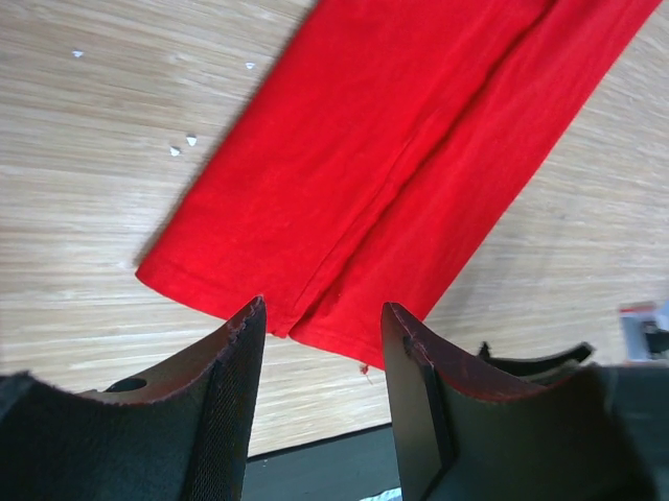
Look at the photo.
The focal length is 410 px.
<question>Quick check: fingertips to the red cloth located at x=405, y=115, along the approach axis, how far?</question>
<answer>17 cm</answer>
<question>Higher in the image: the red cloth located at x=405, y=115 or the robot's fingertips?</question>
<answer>the red cloth located at x=405, y=115</answer>
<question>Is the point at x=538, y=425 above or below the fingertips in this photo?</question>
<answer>below</answer>
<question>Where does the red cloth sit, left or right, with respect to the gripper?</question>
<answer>right</answer>
